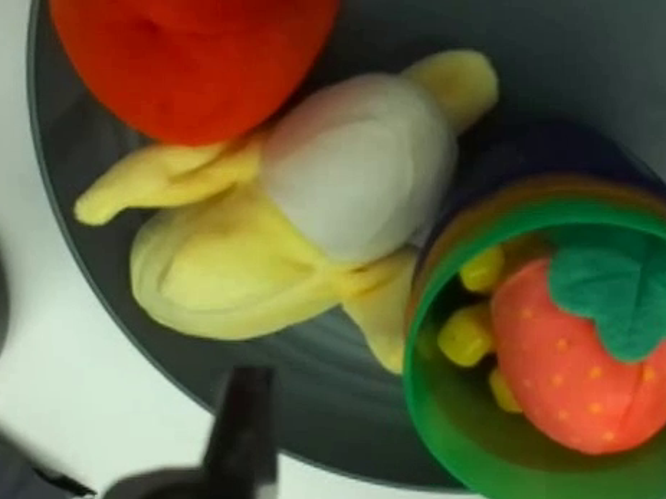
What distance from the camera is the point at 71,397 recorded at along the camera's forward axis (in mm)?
405

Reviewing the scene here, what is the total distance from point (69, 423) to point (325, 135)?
193 mm

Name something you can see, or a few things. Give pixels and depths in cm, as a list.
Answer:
- green cup (577, 483): 25.5 cm
- orange plushy (594, 381): 22.6 cm
- yellow-white plushy (291, 207): 28.3 cm

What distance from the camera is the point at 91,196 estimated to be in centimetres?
29.3

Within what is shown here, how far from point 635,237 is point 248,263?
4.33 inches

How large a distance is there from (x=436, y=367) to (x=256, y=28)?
9.6 centimetres

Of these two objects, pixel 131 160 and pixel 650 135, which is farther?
pixel 650 135

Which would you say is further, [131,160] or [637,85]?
[637,85]

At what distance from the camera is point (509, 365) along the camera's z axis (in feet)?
0.787

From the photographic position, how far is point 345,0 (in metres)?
0.324

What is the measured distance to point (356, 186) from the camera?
10.87 inches

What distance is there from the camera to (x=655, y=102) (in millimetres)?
323

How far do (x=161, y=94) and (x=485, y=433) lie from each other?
4.65 inches

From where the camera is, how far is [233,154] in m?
0.299

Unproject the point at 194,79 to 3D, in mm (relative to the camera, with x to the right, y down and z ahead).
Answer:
(-34, -42, 265)

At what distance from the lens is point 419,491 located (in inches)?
14.15

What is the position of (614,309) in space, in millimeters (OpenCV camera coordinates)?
(60, 13, 222)

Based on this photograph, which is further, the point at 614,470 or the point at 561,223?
the point at 614,470
